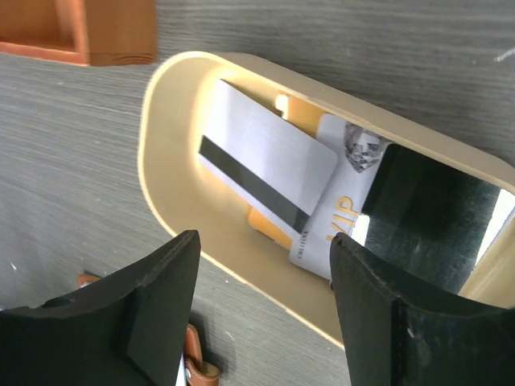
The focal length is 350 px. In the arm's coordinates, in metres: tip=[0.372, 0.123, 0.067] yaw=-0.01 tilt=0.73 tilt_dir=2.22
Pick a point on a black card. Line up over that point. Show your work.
Black card: at (423, 217)
Spot straight below the gripper: (299, 211)
Offset right in the image ≈ 0.059 m
Offset up in the image ≈ 0.008 m
Image right, in the arm's axes = (cos(yaw), sin(yaw)) = (cos(-0.01), sin(-0.01)) = (1.000, -0.010)
Image up, in the arm's axes = (-sin(yaw), cos(yaw)) = (0.010, 1.000)
Move = offset right × image right + offset up × image up = 0.059 × (1.000, -0.010) + 0.008 × (0.010, 1.000) = (0.059, 0.007) m
Target = tip + move = (0.372, 0.123) + (0.059, 0.007) = (0.431, 0.130) m
Length of the move = √(0.059² + 0.007²) = 0.059 m
Lined up already (within 0.02 m)? 0.059 ≥ 0.02, so no
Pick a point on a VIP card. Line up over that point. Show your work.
VIP card: at (339, 221)
Spot straight below the gripper: (299, 211)
Offset right in the image ≈ 0.021 m
Offset up in the image ≈ -0.002 m
Image right, in the arm's axes = (cos(yaw), sin(yaw)) = (cos(-0.01), sin(-0.01)) = (1.000, -0.010)
Image up, in the arm's axes = (-sin(yaw), cos(yaw)) = (0.010, 1.000)
Move = offset right × image right + offset up × image up = 0.021 × (1.000, -0.010) + (-0.002) × (0.010, 1.000) = (0.021, -0.002) m
Target = tip + move = (0.372, 0.123) + (0.021, -0.002) = (0.393, 0.121) m
Length of the move = √(0.021² + (-0.002)²) = 0.021 m
Lined up already (within 0.02 m)? 0.021 ≥ 0.02, so no
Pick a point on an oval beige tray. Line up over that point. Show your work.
Oval beige tray: at (174, 88)
Spot straight below the gripper: (299, 211)
Offset right in the image ≈ -0.064 m
Offset up in the image ≈ 0.061 m
Image right, in the arm's axes = (cos(yaw), sin(yaw)) = (cos(-0.01), sin(-0.01)) = (1.000, -0.010)
Image up, in the arm's axes = (-sin(yaw), cos(yaw)) = (0.010, 1.000)
Move = offset right × image right + offset up × image up = -0.064 × (1.000, -0.010) + 0.061 × (0.010, 1.000) = (-0.063, 0.062) m
Target = tip + move = (0.372, 0.123) + (-0.063, 0.062) = (0.309, 0.185) m
Length of the move = √((-0.063)² + 0.062²) = 0.088 m
Lined up already (within 0.02 m)? 0.088 ≥ 0.02, so no
